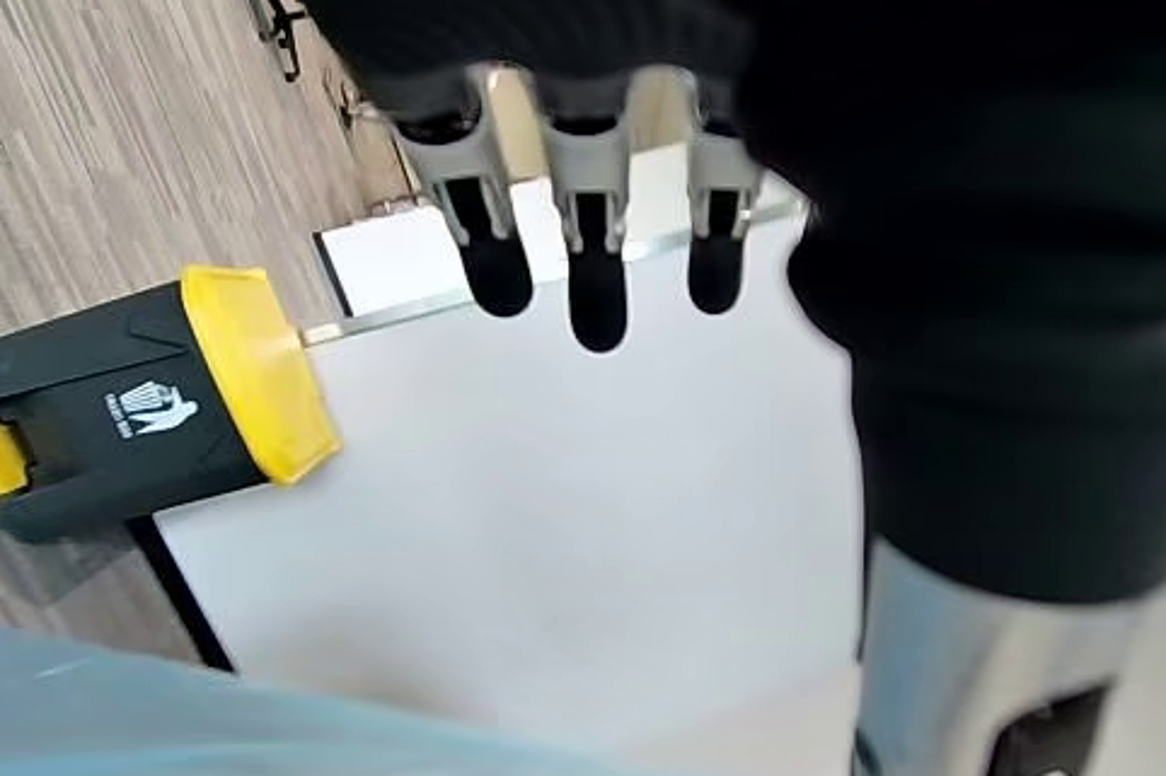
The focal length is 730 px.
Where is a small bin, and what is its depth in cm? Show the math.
Location: (151, 400)
Edges: (93, 308), (165, 505)
Span in pixels = √((165 - 93)² + (505 - 308)²) = 210 px
True span ≈ 27.1 cm
Depth = focal length · true span / span in pixels = 730 · 27.1 / 210 = 94.2 cm
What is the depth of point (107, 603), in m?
1.14
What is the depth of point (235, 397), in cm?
94.7
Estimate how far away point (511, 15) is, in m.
0.07
